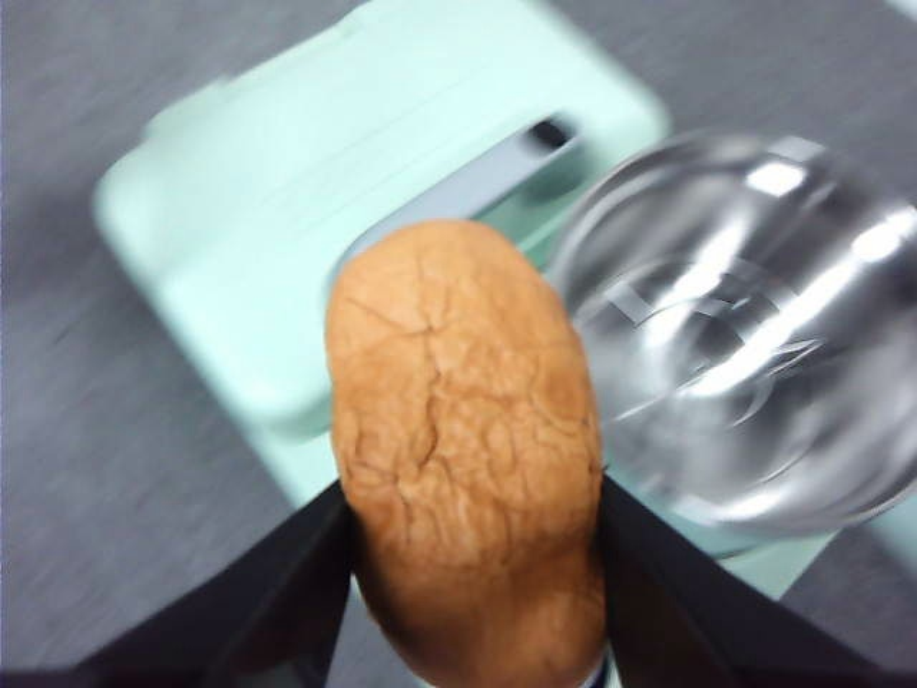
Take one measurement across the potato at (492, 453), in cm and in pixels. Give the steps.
Physical size ≈ 4.4 cm
Edge pixels: (337, 464), (599, 447)
Size in pixels = √((599 - 337)² + (464 - 447)²) = 263 px
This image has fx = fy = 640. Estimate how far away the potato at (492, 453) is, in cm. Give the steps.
Depth = focal length · physical size / size in pixels = 640 · 4.4 / 263 = 10.7 cm
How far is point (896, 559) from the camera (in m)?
0.344
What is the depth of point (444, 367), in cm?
10.7
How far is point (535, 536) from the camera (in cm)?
10.0
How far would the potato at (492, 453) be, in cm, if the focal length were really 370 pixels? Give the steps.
Depth = focal length · physical size / size in pixels = 370 · 4.4 / 263 = 6.2 cm
